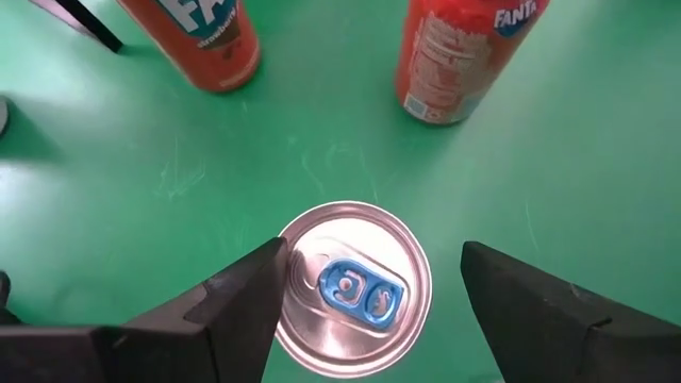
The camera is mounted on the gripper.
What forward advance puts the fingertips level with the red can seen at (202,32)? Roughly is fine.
13 cm.
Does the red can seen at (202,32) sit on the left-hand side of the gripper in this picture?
Yes.
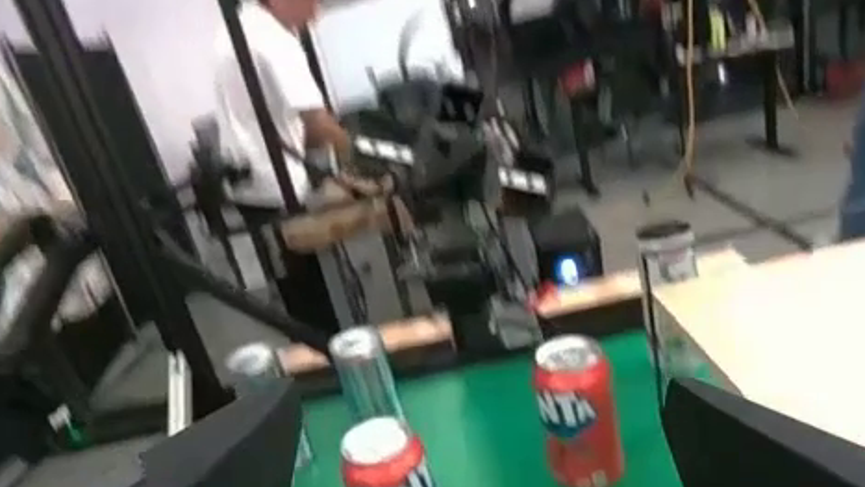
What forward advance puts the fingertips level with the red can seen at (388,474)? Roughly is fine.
22 cm.
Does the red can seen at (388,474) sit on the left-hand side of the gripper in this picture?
Yes.
